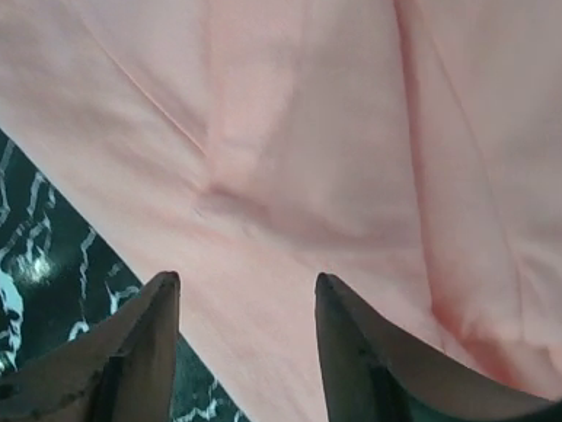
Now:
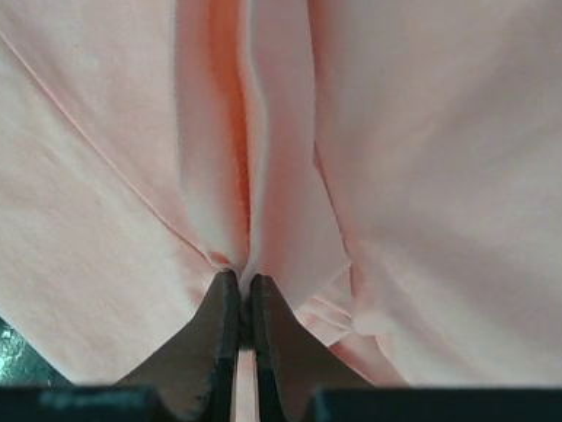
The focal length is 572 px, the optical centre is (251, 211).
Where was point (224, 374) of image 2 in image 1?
on the gripper
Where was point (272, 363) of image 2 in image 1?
on the gripper
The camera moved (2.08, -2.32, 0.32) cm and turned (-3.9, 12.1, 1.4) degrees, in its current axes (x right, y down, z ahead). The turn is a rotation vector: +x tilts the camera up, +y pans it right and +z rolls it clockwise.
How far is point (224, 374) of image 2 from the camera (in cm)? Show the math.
In image 1: it moves with the camera, so can't triangulate
Depth: about 8.4 cm
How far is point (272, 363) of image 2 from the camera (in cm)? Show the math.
In image 1: it moves with the camera, so can't triangulate
Depth: about 8.7 cm
